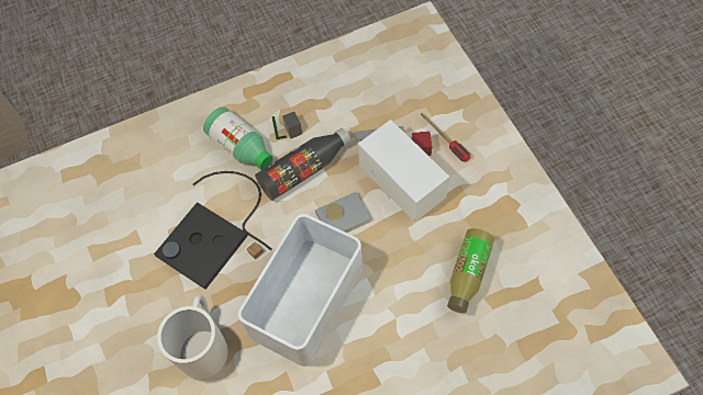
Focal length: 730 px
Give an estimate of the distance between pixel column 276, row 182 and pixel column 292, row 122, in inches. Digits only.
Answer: 4.9
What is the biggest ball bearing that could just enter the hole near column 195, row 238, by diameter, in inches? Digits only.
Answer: 0.9
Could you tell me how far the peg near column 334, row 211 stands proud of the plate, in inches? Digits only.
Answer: 0.3
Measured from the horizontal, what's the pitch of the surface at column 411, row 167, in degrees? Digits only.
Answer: 0
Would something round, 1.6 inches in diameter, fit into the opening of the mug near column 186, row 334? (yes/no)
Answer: Yes
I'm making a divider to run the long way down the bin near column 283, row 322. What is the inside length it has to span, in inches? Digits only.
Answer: 7.0
